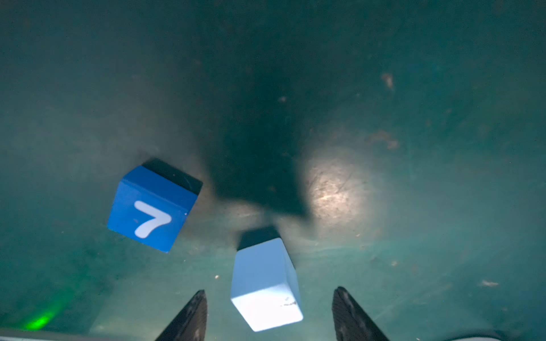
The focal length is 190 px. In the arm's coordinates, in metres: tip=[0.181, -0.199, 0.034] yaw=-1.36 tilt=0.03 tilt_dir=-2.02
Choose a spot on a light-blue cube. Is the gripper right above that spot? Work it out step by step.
Light-blue cube: at (262, 277)
Where the gripper would land: (267, 299)
Error right in the picture ≈ -0.002 m
Error up in the picture ≈ 0.008 m
Picture right, in the arm's axes = (cos(yaw), sin(yaw)) = (cos(-1.36), sin(-1.36)) = (0.209, -0.978)
Picture up, in the arm's axes = (-sin(yaw), cos(yaw)) = (0.978, 0.209)
Move = error right · picture right + error up · picture up = -0.002 · (0.209, -0.978) + 0.008 · (0.978, 0.209) = (0.007, 0.004) m
Target = tip + move = (0.181, -0.199) + (0.007, 0.004) = (0.188, -0.195) m
Distance to move = √(0.007² + 0.004²) = 0.008 m
Lined up (within 0.02 m)? 0.008 < 0.02, so yes
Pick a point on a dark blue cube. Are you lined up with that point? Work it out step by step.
Dark blue cube: at (152, 208)
Where the gripper would land: (267, 299)
Error right in the picture ≈ -0.050 m
Error up in the picture ≈ 0.041 m
Picture right, in the arm's axes = (cos(yaw), sin(yaw)) = (cos(-1.36), sin(-1.36)) = (0.209, -0.978)
Picture up, in the arm's axes = (-sin(yaw), cos(yaw)) = (0.978, 0.209)
Move = error right · picture right + error up · picture up = -0.050 · (0.209, -0.978) + 0.041 · (0.978, 0.209) = (0.030, 0.057) m
Target = tip + move = (0.181, -0.199) + (0.030, 0.057) = (0.211, -0.142) m
Distance to move = √(0.030² + 0.057²) = 0.064 m
Lined up (within 0.02 m)? 0.064 ≥ 0.02, so no
